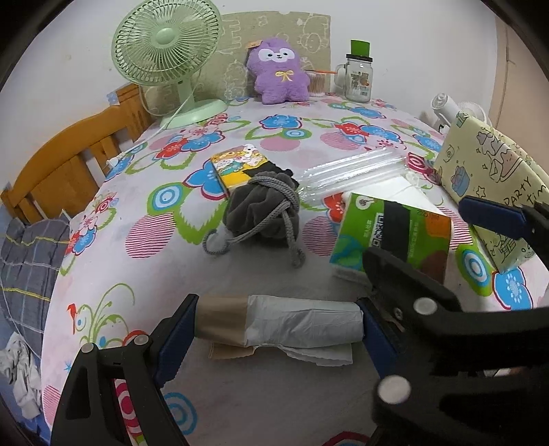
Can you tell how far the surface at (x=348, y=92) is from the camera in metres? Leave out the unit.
0.450
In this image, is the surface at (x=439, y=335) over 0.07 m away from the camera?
No.
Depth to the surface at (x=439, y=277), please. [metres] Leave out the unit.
0.094
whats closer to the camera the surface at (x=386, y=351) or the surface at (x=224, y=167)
surface at (x=386, y=351)
